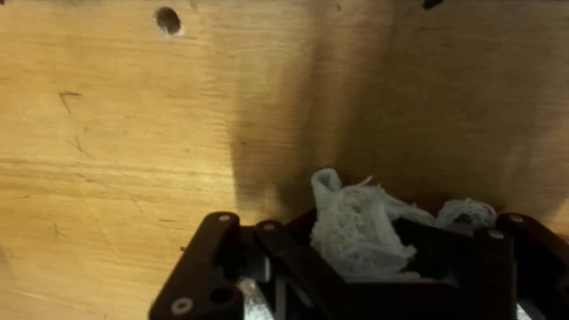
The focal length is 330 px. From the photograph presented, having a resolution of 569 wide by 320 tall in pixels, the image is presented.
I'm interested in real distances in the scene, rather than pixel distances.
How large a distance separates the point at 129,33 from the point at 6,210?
0.17 m

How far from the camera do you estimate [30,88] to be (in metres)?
0.15

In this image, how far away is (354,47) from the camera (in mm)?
114

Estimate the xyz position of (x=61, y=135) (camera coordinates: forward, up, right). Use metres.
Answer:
(0.167, 0.012, -0.114)

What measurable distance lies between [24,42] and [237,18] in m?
0.10

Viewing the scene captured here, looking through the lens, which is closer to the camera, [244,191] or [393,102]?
[393,102]

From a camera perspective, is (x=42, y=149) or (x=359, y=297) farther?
(x=42, y=149)

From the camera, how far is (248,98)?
0.13m

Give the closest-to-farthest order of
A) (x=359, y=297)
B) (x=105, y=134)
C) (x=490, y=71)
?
(x=359, y=297) → (x=490, y=71) → (x=105, y=134)

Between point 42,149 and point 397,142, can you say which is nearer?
point 397,142

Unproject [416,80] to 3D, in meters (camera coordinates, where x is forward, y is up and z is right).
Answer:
(0.117, 0.028, 0.047)

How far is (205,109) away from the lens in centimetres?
14.2

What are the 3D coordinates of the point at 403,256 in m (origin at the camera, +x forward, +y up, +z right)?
(0.120, -0.035, 0.044)

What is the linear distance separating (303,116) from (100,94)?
92 mm

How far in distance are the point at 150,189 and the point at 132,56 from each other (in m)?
0.07

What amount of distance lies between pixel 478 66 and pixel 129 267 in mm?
237

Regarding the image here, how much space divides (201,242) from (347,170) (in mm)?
70

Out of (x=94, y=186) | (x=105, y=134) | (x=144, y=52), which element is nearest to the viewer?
(x=144, y=52)

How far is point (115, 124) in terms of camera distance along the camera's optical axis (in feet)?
0.51

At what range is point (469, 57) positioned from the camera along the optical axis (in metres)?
0.11

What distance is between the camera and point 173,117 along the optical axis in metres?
0.15

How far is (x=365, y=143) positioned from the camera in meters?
0.14

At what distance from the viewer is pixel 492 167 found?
0.13m
